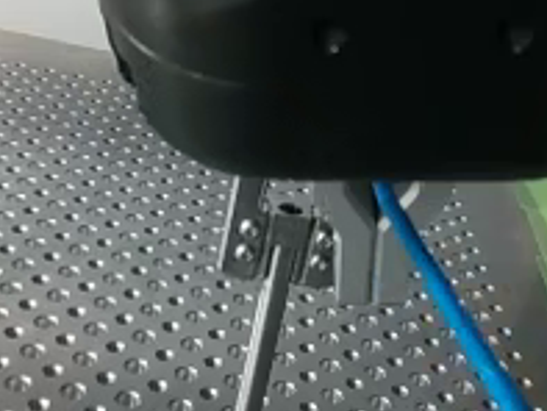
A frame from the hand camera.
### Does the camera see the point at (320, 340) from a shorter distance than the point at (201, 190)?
Yes.

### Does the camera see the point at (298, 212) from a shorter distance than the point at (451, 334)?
Yes.

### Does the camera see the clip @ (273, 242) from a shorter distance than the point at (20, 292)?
Yes.

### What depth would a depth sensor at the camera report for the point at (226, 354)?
Its depth is about 35.2 centimeters.

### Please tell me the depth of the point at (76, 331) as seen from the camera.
Maybe 34.9 centimeters.

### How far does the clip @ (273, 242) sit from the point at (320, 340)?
Estimated: 17.6 centimeters.

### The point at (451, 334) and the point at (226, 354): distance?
roughly 11.6 centimeters

